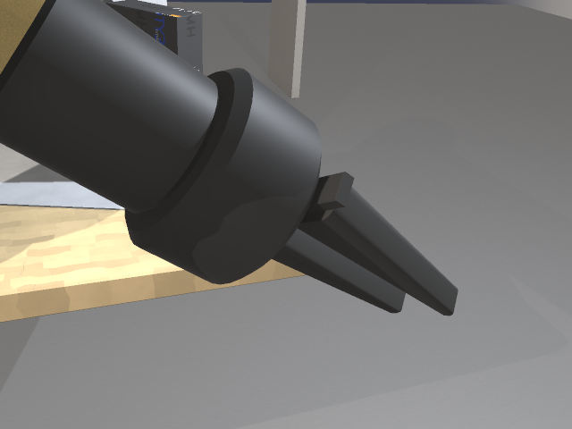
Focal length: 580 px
depth at the spot at (x=147, y=329)	129.5 cm
the spot at (x=16, y=57) observed depth	17.2 cm
direct distance the spot at (x=335, y=265)–the spot at (x=400, y=263)	4.8 cm
the spot at (x=335, y=265) range from camera	29.8 cm
the spot at (x=521, y=278) compared to the spot at (x=261, y=270), nearer	The spot at (x=261, y=270)
distance from camera to the spot at (x=398, y=256)	25.6 cm
